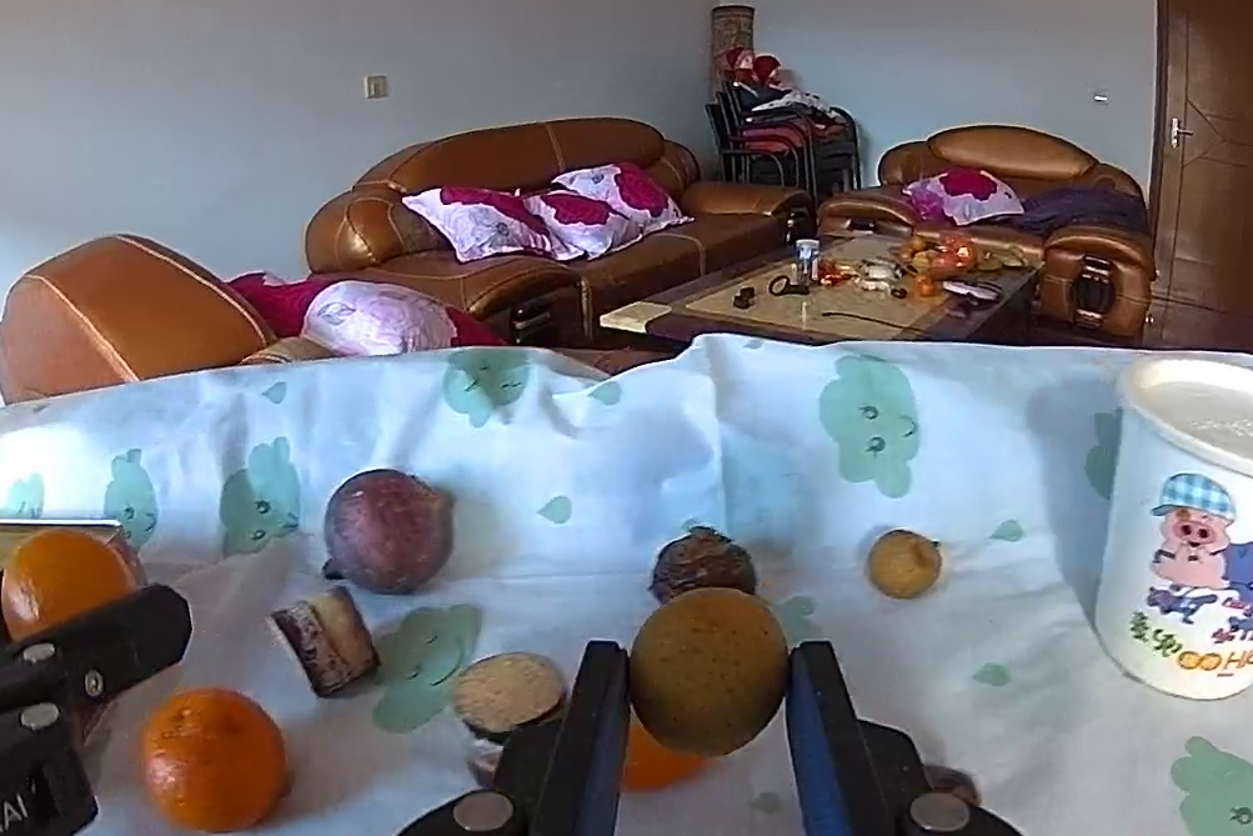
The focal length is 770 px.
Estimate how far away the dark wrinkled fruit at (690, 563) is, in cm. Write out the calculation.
Actual size ≈ 3.5 cm
Opposite edges: (654, 567), (749, 557)
Size in the image = √((749 - 654)² + (567 - 557)²) = 96 px
Distance = focal length × actual size / size in the image = 770 × 3.5 / 96 = 28.1 cm
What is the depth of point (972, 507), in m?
0.311
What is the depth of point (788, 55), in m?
4.089
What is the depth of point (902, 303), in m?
1.812
